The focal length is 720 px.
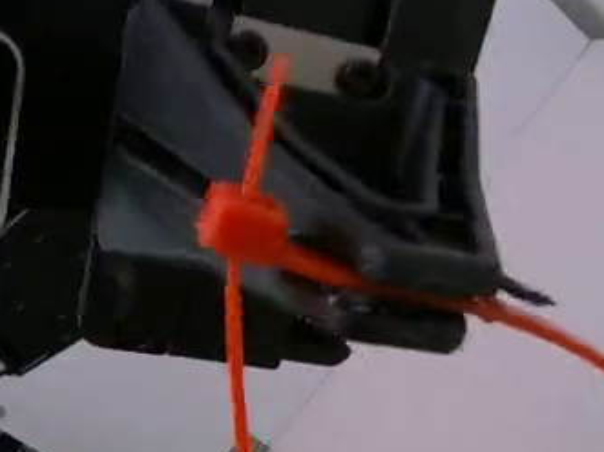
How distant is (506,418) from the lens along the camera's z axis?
594 mm

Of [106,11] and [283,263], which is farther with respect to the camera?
[106,11]

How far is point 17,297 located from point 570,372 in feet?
1.547

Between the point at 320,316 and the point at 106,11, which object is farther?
the point at 106,11

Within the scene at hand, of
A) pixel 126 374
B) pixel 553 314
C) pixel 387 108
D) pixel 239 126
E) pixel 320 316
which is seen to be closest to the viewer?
pixel 320 316

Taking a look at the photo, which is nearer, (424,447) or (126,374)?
(424,447)

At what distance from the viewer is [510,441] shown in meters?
0.576

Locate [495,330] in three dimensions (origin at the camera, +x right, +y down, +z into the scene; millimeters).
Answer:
(179, 98, 678)

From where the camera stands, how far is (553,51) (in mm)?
856

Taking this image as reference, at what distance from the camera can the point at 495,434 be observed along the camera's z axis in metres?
0.593

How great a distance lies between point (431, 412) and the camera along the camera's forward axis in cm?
67.5

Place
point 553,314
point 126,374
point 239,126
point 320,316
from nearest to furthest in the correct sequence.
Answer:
point 320,316 < point 239,126 < point 553,314 < point 126,374

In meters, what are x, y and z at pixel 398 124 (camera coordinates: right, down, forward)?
(0.017, -0.018, 0.129)

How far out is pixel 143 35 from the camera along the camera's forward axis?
12.7 centimetres

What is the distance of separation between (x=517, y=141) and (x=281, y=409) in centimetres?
42.4

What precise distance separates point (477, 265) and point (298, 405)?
0.824 meters

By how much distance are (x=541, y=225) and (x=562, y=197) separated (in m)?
0.033

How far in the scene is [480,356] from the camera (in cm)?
67.0

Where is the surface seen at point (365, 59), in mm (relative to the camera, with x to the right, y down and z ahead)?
(11, -30, 134)

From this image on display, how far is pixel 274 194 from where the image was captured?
0.289ft

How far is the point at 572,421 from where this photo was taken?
1.772ft

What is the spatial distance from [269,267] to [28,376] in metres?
0.792

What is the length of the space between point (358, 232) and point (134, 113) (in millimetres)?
66
